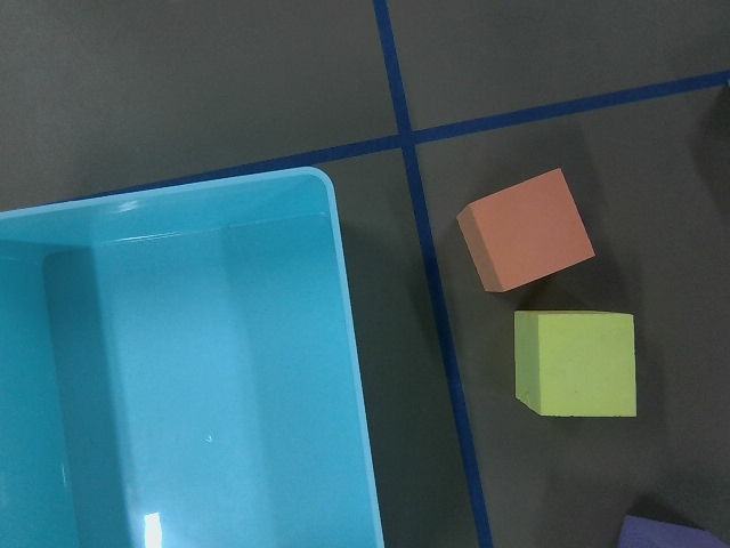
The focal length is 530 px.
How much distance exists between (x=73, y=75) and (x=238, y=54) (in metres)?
0.129

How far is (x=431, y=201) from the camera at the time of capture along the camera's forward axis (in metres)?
0.398

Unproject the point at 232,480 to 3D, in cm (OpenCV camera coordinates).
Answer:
(-10.0, 15.3, 39.7)

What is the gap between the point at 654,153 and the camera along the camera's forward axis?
1.296 feet

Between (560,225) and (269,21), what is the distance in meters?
0.263

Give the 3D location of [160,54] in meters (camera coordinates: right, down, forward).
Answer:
(-0.157, -0.170, 0.405)

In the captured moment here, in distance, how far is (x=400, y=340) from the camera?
0.397 metres

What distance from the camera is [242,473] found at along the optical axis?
39.7 centimetres

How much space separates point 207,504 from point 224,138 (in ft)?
0.904

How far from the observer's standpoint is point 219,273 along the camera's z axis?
400 millimetres

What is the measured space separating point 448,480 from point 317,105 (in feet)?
0.978

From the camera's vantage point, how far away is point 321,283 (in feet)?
1.307

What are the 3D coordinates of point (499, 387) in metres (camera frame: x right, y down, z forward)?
(0.100, 0.083, 0.395)

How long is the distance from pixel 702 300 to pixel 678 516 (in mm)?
161

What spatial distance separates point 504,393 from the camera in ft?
1.296

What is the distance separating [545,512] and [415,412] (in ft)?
0.397

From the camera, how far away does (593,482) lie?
392 mm

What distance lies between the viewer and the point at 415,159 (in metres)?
0.399
